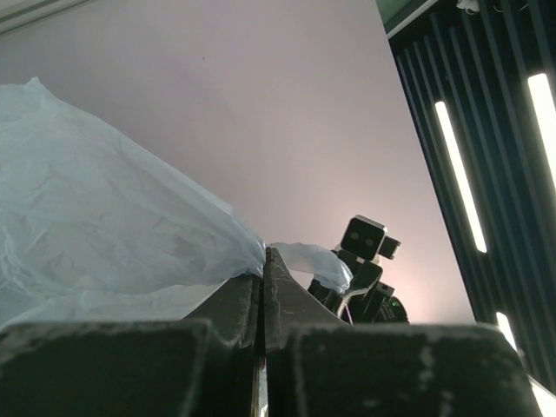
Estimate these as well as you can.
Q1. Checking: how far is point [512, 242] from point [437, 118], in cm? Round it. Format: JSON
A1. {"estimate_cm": 107}

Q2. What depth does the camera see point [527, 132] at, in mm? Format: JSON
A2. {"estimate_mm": 2085}

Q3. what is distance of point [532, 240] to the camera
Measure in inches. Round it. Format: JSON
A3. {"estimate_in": 94}

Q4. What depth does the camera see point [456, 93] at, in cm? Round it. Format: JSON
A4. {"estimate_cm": 256}

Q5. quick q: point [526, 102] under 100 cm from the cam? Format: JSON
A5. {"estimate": false}

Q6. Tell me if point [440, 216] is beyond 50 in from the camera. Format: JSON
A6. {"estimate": false}

